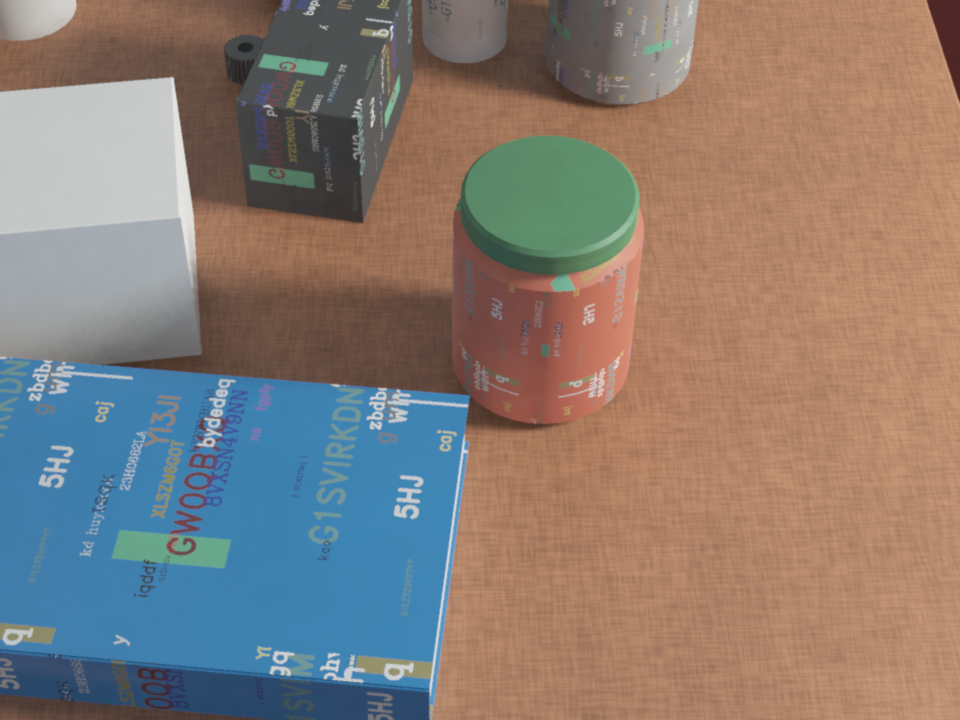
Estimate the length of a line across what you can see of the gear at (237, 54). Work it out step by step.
Actual size ≈ 2.7 cm
Endpoints: (228, 76), (247, 35)
Apparent size = √((247 − 228)² + (76 − 35)²) = 45 px
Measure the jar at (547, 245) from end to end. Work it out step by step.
Actual size ≈ 13.8 cm
Endpoints: (546, 423), (549, 136)
Apparent size = √((549 − 546)² + (423 − 136)²) = 287 px
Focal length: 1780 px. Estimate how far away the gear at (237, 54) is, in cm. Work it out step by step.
Depth = focal length × actual size ÷ apparent size = 1780 × 2.7 ÷ 45 = 106.8 cm
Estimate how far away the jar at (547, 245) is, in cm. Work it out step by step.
Depth = focal length × actual size ÷ apparent size = 1780 × 13.8 ÷ 287 = 85.6 cm
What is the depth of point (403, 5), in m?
0.984
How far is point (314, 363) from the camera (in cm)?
89.8
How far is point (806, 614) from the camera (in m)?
0.800
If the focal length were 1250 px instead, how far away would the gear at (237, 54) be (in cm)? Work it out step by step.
Depth = focal length × actual size ÷ apparent size = 1250 × 2.7 ÷ 45 = 75.0 cm
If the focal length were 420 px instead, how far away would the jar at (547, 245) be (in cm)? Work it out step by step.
Depth = focal length × actual size ÷ apparent size = 420 × 13.8 ÷ 287 = 20.2 cm
